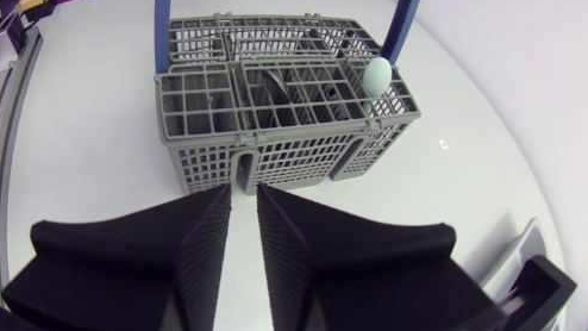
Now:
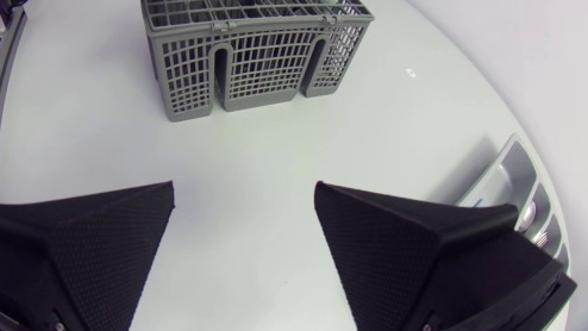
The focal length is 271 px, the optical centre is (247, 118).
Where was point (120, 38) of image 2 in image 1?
[139, 86]
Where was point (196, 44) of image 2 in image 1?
[218, 150]
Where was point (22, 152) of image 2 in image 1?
[32, 207]
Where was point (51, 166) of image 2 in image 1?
hidden
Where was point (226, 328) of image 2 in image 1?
out of view
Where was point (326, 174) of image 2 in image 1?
hidden
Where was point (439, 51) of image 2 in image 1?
[474, 113]
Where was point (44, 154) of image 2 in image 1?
[55, 214]
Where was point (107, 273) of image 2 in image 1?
on the gripper
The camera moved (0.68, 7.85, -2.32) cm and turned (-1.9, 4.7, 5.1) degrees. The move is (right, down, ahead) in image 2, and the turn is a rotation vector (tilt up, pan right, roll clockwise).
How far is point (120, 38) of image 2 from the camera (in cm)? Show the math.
In image 1: (139, 86)
Lens distortion: too large to triangulate
Estimated depth ≈ 36.3 cm
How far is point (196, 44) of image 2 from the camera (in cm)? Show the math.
In image 1: (218, 150)
Lens distortion: small
Corrected for the turn = (218, 150) rotated by (1.9, -4.7, -5.1) degrees = (198, 145)
Shift in y = 145 - 44 = 101 px
Pixels from centre = 145 - 118 = 27 px
Depth = (focal length * move down - pixels from centre * move ahead) / shift = (271 * 7.85 - 27 * (-2.32)) / 101 = (2127.35 - (-62.64)) / 101 = 2189.99 / 101 = 21.7 cm
